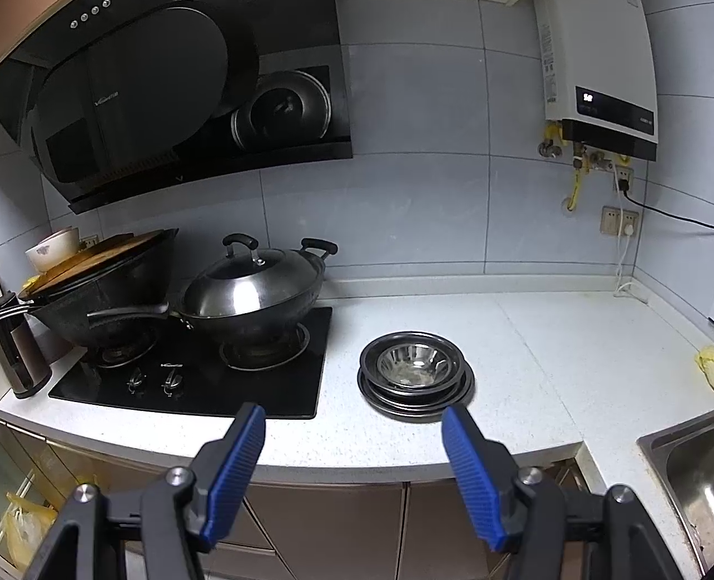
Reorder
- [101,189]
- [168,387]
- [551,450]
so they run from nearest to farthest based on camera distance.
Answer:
[551,450] → [168,387] → [101,189]

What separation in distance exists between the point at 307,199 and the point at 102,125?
55.3 cm

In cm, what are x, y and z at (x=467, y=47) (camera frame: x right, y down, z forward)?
(25.5, -57.3, 62.2)

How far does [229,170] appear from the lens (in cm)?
71.2

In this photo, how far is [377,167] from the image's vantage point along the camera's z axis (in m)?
0.745

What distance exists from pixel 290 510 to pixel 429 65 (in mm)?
928

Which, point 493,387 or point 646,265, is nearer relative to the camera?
point 493,387

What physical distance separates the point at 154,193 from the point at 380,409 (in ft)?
2.509

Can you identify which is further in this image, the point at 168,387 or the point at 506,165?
the point at 506,165

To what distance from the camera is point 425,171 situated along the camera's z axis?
0.747 m

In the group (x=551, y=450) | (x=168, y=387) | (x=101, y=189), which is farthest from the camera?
(x=101, y=189)

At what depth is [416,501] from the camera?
0.424 m

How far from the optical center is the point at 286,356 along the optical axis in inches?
23.87

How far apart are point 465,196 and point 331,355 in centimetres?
48.2

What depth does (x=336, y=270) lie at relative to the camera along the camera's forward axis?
0.847 meters

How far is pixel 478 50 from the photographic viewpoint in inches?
24.55

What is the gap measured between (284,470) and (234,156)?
2.108ft

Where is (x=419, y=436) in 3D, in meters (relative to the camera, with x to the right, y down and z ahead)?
(0.086, 0.200, 0.435)

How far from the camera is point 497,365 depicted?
55.9cm

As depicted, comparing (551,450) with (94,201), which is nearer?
(551,450)

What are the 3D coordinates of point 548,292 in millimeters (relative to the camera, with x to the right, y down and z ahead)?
(523, -2, 832)

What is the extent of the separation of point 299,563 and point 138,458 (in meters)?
0.438

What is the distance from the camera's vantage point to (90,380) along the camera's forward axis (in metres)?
0.542
